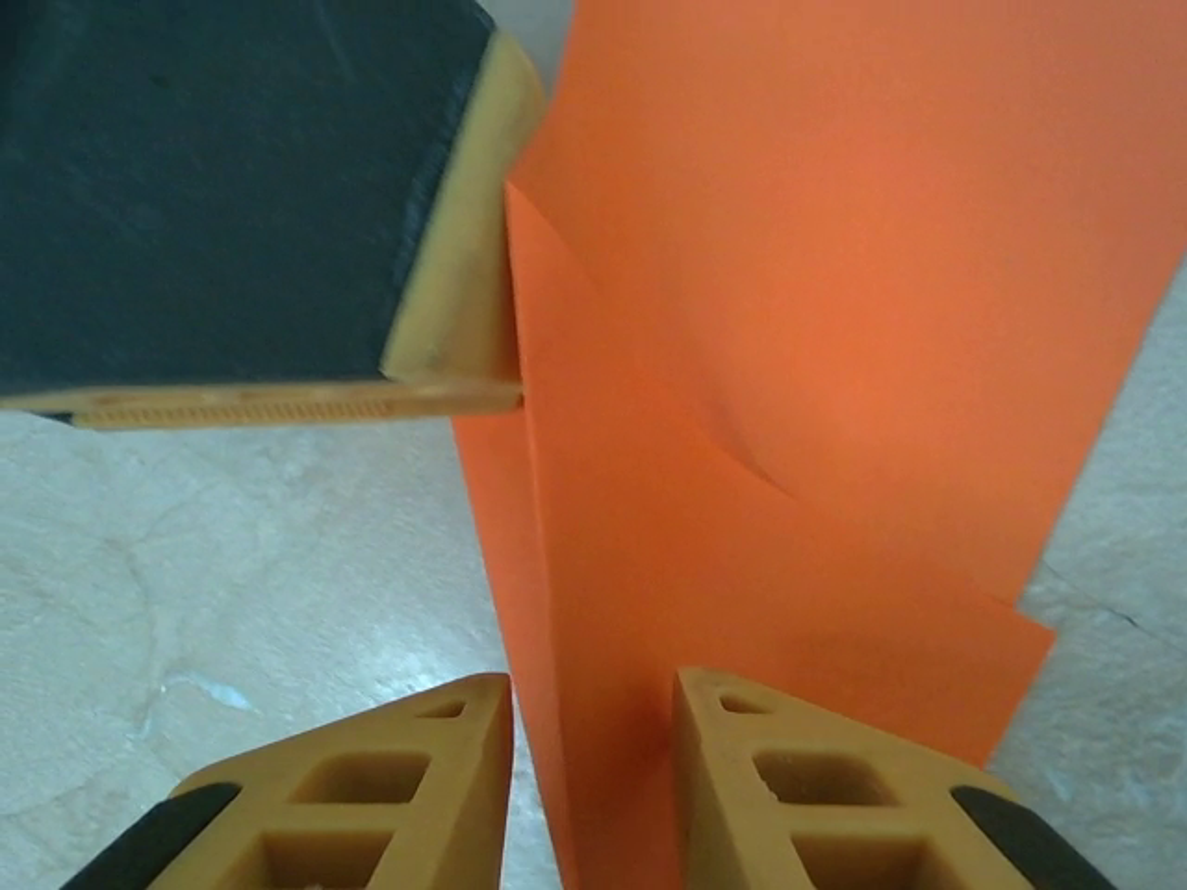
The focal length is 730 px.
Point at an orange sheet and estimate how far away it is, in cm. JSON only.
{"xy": [846, 251], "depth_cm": 10.3}
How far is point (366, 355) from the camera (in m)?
0.064
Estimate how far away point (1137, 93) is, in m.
0.098
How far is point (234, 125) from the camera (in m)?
0.060
